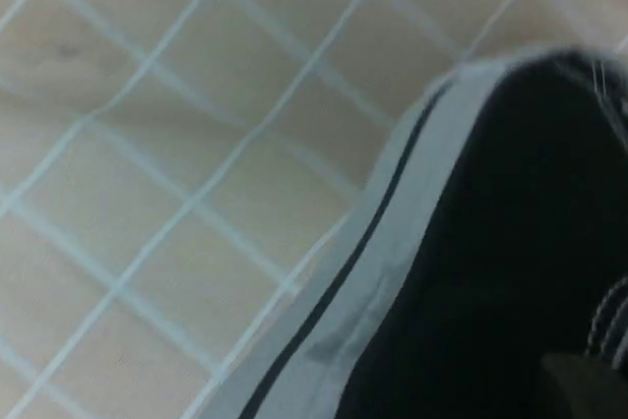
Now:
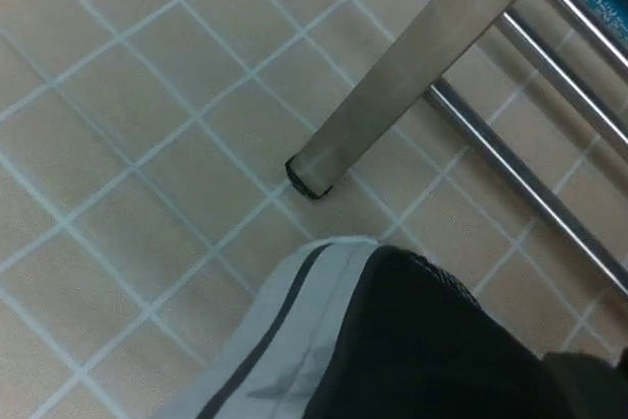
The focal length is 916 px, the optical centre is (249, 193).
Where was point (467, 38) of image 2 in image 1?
out of view
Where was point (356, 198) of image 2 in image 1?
out of view
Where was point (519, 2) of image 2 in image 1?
out of view
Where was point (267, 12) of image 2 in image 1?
out of view
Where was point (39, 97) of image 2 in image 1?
out of view
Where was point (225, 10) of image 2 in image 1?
out of view
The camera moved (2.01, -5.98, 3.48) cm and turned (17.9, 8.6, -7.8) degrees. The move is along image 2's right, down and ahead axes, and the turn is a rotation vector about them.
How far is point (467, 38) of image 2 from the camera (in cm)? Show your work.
Same point in image 1: out of view, so can't triangulate
Depth: about 30.4 cm
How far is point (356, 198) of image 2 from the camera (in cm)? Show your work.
Same point in image 1: out of view, so can't triangulate
Depth: about 41.4 cm
